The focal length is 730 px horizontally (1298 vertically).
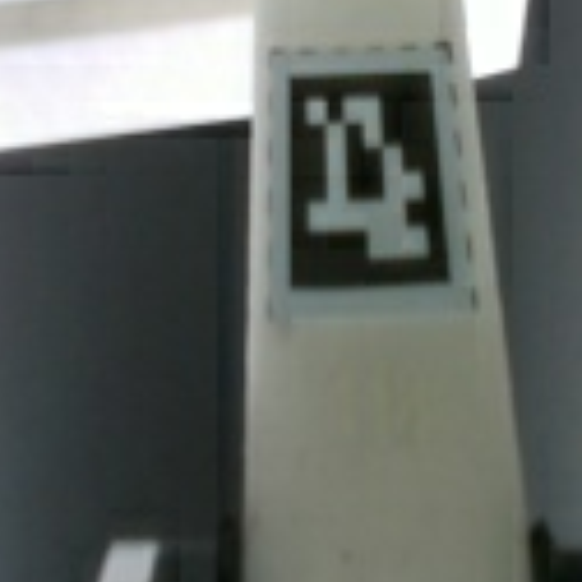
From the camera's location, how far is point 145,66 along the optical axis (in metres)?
0.192

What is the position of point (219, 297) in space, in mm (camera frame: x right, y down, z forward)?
(-27, 1, 283)

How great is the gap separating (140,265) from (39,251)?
35 mm

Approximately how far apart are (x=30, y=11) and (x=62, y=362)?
4.91 inches

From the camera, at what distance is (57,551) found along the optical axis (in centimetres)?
36.4

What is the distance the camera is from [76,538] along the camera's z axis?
0.359 meters

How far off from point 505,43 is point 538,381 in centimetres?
14.5

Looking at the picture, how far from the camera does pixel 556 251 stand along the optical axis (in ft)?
0.901

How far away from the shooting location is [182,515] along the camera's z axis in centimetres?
35.3

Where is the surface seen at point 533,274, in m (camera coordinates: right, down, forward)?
(0.095, -0.003, 0.281)

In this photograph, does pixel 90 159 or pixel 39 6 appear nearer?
pixel 39 6

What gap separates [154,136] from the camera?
0.804 feet

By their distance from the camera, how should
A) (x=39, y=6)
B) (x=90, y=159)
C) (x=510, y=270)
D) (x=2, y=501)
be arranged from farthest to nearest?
1. (x=2, y=501)
2. (x=510, y=270)
3. (x=90, y=159)
4. (x=39, y=6)

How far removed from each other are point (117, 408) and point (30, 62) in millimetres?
137

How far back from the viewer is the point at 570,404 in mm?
321

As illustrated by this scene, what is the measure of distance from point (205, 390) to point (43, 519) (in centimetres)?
9.5

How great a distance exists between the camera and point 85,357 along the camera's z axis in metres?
0.298

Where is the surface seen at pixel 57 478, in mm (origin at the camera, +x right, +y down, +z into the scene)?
(-103, 46, 336)

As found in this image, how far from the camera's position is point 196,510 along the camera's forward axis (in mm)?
352

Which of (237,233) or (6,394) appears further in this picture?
(6,394)

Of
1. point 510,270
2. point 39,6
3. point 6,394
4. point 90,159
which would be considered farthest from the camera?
point 6,394
